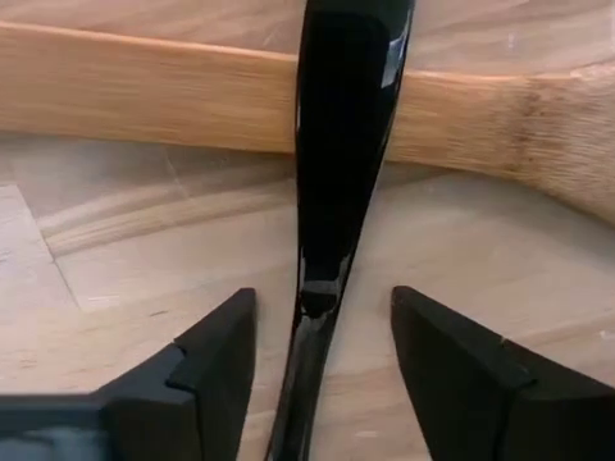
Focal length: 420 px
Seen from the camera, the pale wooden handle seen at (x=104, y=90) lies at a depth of 9.3 centimetres.
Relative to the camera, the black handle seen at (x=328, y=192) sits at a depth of 9.8 centimetres.
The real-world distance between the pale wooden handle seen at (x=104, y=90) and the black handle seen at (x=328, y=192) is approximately 5.7 centimetres.
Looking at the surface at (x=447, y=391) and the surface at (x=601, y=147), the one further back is the surface at (x=601, y=147).
